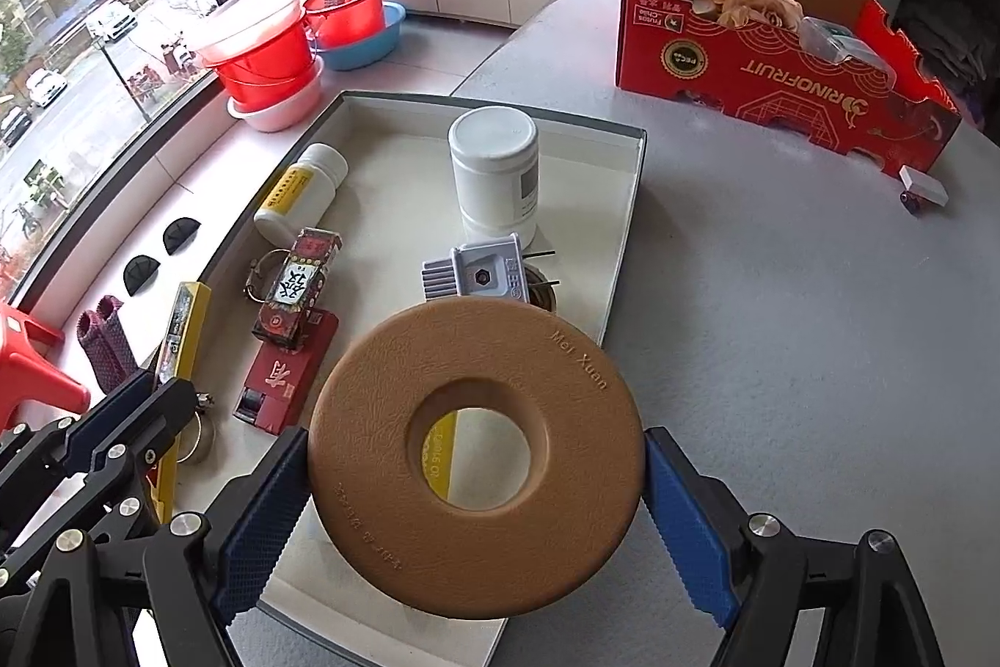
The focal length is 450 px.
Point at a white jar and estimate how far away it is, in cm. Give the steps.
Pixel: (493, 139)
Endpoints: (455, 176), (537, 176)
Apparent size = 537 - 455 = 82 px
Real size ≈ 3.6 cm
Depth = focal length * real size / apparent size = 450 * 3.6 / 82 = 19.8 cm
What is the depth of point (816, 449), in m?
0.169
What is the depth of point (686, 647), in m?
0.138
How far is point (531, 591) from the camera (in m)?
0.085
